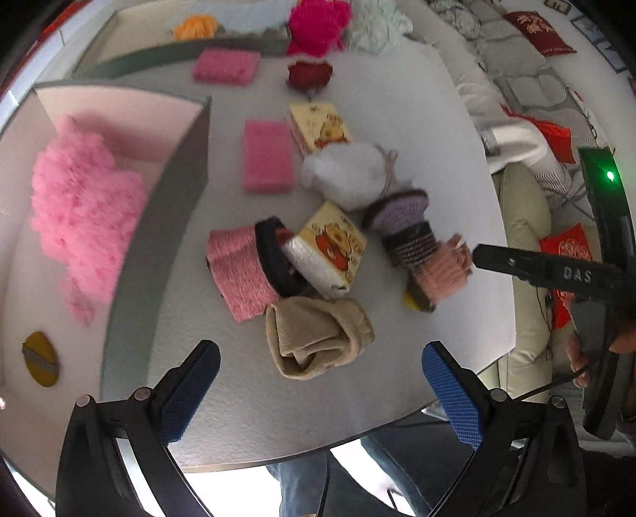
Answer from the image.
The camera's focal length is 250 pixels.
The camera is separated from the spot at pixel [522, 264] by 11 cm.
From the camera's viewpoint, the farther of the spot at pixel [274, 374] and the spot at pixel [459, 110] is the spot at pixel [459, 110].
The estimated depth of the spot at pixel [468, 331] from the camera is 29 cm.
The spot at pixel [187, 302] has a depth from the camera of 17 cm.
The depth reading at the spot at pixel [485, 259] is 14 cm.
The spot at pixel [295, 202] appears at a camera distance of 21 cm.
